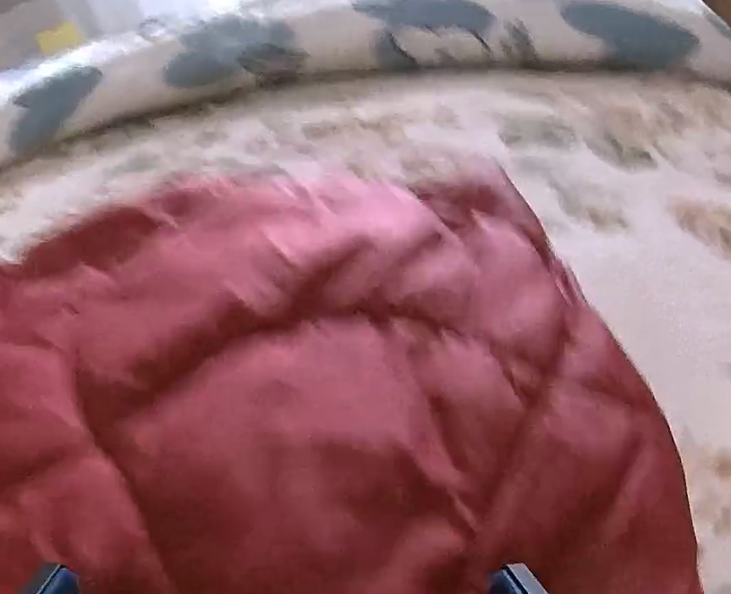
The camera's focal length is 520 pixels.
Query: Estimate the real-world distance between point (643, 394) and point (445, 464). A rough figure will do.
Result: 0.08 metres
Query: In this picture, how far from the camera is point (387, 142)? A rough figure will do.
Result: 0.56 metres
Query: Please compute the straight-line distance between point (472, 295) and point (605, 268). A rough figure will do.
Result: 0.21 metres
Query: Measure the straight-line distance from point (310, 144) to point (718, 307). A rough figure will do.
Result: 0.44 metres
Query: What depth would a depth sensor at the camera report for point (643, 394)? A rough figure will do.
Result: 0.15 metres
